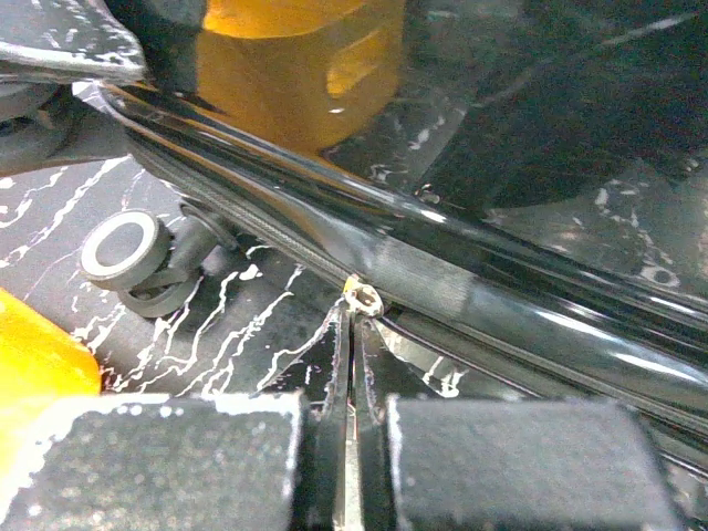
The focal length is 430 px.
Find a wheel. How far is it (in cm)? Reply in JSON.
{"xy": [126, 248], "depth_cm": 25.3}
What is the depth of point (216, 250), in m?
0.307
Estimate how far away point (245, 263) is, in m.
0.298
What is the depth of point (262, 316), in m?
0.277
